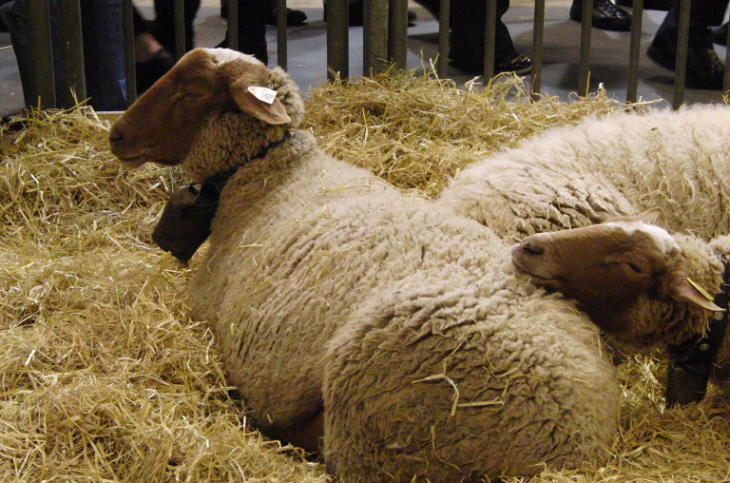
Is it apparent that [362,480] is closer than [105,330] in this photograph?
Yes

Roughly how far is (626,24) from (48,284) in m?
7.71

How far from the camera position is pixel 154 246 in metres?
4.36

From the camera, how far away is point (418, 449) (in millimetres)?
2494

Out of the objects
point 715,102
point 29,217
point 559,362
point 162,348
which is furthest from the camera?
point 715,102

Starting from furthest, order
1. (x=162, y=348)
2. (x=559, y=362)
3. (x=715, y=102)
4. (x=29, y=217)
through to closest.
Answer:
1. (x=715, y=102)
2. (x=29, y=217)
3. (x=162, y=348)
4. (x=559, y=362)

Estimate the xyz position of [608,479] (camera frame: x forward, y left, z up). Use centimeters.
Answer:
(237, -71, -69)

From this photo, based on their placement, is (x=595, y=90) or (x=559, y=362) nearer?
(x=559, y=362)

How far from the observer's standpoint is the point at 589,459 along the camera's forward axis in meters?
2.42

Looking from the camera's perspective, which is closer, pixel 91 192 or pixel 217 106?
pixel 217 106

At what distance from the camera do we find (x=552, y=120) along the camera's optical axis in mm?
4805

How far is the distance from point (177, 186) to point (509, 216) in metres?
2.27

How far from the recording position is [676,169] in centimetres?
346

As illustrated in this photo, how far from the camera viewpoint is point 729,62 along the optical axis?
5629 millimetres

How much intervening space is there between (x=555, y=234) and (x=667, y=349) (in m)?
0.59

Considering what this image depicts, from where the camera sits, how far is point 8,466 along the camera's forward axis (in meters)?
2.46

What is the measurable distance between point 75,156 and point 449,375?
3.18 metres

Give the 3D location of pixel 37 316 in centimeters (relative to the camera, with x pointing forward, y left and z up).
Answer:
(354, 142, -32)

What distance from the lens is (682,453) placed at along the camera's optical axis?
263 centimetres

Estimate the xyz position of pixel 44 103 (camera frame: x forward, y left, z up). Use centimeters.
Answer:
(522, 205, 88)

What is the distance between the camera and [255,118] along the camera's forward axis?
352cm

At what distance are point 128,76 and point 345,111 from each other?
1.52 meters

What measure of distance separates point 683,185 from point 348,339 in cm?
170
